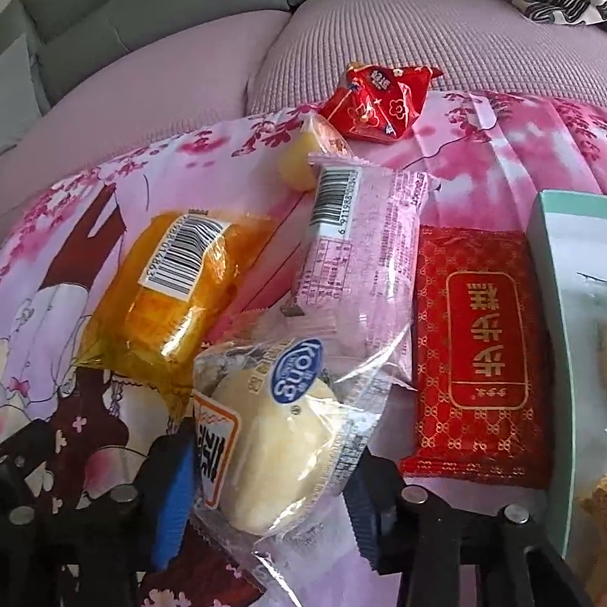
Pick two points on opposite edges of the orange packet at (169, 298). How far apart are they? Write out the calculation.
Real size: about 8.8 cm
Opposite edges: (130, 377), (212, 212)
Apparent size = sqrt((212 - 130)^2 + (377 - 212)^2) = 184 px
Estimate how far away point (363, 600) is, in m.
0.103
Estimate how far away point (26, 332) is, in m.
0.227
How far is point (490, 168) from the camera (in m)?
0.158
